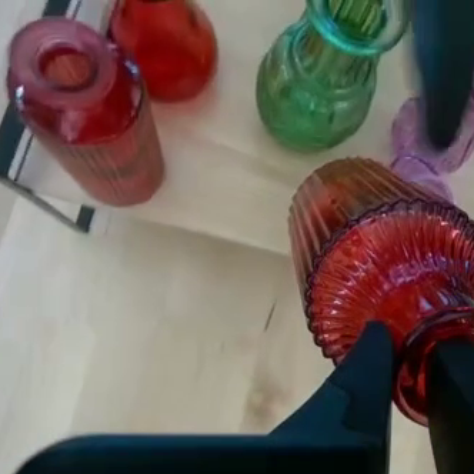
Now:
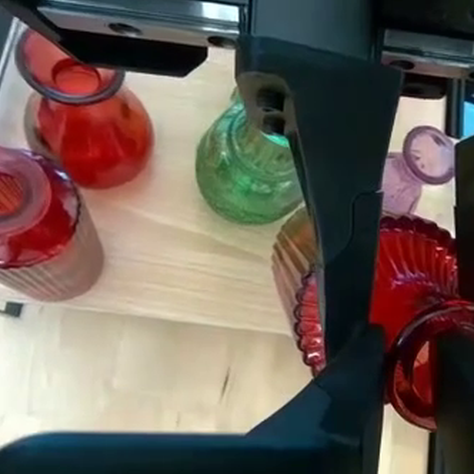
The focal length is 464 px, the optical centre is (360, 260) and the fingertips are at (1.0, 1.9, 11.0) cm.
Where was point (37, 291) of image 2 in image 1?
[101, 190]
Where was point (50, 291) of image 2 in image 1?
[111, 190]
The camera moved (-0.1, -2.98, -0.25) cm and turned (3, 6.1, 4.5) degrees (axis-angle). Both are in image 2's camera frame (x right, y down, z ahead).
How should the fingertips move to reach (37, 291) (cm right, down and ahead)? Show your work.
Match in image 1: (101, 190)
Lens distortion: small
With the camera's turn undone = (101, 190) rotated by (-3, -6.1, -4.5) degrees = (29, 234)
Parallax in y = 234 - 291 = -57 px
Pixels from centre = 234 - 260 = -26 px
Depth = (focal length × move down - pixels from centre × move ahead) / parallax = (464 × (-2.98) - (-26) × (-0.25)) / (-57) = (-1382.72 - 6.5) / (-57) = -1389.22 / (-57) = 24.4 cm
Right of the camera ≈ -17.2 cm
Down from the camera ≈ 1.7 cm
From the fingertips = (right, down, depth) - fingertips = (-17.2, 1.7, 24.4) - (1.0, 1.9, 11.0) = (-18.2, -0.2, 13.4) cm
Between the fingers? no
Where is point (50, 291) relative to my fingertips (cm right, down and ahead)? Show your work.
Match in image 1: (111, 190)
Lens distortion: small
With the camera's turn undone = (111, 190) rotated by (-3, -6.1, -4.5) degrees = (41, 234)
Parallax in y = 234 - 291 = -57 px
Pixels from centre = 234 - 260 = -26 px
Depth = (focal length × move down - pixels from centre × move ahead) / parallax = (464 × (-2.98) - (-26) × (-0.25)) / (-57) = (-1382.72 - 6.5) / (-57) = -1389.22 / (-57) = 24.4 cm
Right of the camera ≈ -16.5 cm
Down from the camera ≈ 1.7 cm
From the fingertips = (right, down, depth) - fingertips = (-16.5, 1.7, 24.4) - (1.0, 1.9, 11.0) = (-17.5, -0.2, 13.4) cm
Between the fingers? no
